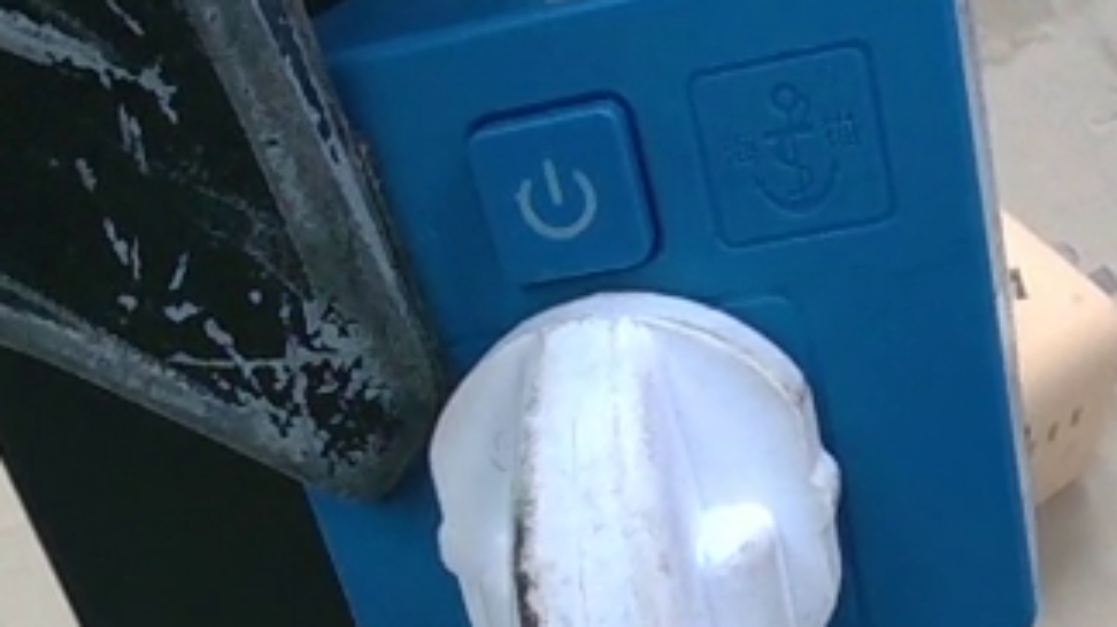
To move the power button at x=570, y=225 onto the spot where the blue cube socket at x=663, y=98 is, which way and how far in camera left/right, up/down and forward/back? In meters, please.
Right 0.007 m; up 0.008 m; back 0.004 m.
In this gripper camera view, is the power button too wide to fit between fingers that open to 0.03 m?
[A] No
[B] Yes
[A]
